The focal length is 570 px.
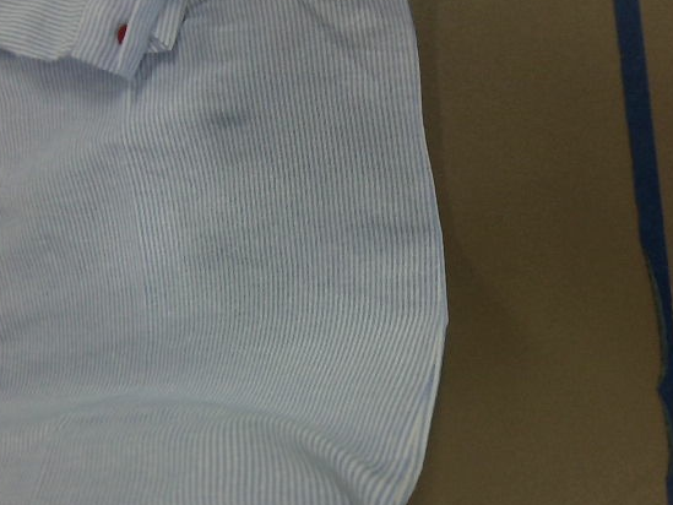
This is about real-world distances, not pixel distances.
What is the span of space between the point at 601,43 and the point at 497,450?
184 mm

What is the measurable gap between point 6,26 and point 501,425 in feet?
1.049

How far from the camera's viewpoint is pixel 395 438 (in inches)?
8.10

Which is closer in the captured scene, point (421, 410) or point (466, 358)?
point (421, 410)

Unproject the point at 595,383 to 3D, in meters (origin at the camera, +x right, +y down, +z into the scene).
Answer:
(0.114, 0.057, 0.248)

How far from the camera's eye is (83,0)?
0.284 m

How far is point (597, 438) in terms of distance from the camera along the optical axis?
24.9cm

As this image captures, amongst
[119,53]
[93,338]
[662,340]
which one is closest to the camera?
[662,340]

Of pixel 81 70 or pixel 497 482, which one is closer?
pixel 497 482

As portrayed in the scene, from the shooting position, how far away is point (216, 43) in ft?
0.903

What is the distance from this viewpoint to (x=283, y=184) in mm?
273

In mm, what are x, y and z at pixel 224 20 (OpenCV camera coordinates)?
(-53, -111, 274)

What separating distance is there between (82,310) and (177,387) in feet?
0.225

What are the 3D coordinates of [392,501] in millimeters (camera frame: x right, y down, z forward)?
(17, 77, 174)

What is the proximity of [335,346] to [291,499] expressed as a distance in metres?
0.073

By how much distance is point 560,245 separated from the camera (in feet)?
0.814

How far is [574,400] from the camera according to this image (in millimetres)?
250

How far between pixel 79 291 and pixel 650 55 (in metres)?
0.293

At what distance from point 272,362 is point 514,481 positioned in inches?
4.90

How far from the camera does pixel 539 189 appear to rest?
249 millimetres

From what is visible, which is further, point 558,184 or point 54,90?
point 54,90

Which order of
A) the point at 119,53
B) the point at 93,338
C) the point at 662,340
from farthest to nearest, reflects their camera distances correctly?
the point at 93,338 > the point at 119,53 > the point at 662,340

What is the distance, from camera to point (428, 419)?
8.18 inches
